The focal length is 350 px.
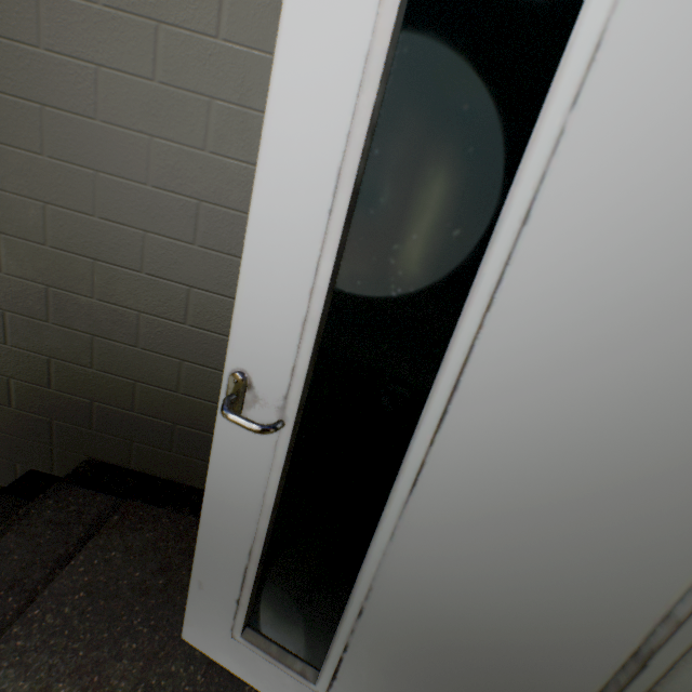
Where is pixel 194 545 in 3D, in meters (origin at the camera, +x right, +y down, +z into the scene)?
(-0.64, 0.84, 1.46)

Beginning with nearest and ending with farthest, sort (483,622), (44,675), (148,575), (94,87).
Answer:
(483,622) < (44,675) < (94,87) < (148,575)

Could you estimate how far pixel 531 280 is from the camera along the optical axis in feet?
1.85

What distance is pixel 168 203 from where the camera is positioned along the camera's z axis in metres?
1.31

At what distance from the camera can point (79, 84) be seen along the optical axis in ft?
3.94

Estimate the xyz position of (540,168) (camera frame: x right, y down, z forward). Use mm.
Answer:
(287, -263, 512)

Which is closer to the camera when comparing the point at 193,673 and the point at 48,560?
the point at 193,673

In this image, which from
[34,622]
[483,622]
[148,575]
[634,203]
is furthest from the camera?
[148,575]

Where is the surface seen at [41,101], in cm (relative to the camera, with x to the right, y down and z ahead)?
(-108, -87, 123)

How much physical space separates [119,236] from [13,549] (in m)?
1.23

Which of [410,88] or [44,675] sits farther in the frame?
[44,675]

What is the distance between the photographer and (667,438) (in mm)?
554

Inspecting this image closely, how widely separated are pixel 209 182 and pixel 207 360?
28.1 inches

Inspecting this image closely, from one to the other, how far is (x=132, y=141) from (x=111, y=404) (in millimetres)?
1130

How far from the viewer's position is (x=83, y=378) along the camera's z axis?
62.6 inches

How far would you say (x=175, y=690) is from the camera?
104 centimetres

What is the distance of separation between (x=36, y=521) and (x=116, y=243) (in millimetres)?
1156

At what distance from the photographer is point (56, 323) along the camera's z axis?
1.51 meters

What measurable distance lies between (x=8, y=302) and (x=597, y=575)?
219 centimetres

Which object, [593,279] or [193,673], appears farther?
[193,673]

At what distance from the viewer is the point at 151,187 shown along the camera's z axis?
4.24 ft

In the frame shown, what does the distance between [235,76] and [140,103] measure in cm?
35

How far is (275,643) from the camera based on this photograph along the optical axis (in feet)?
3.38
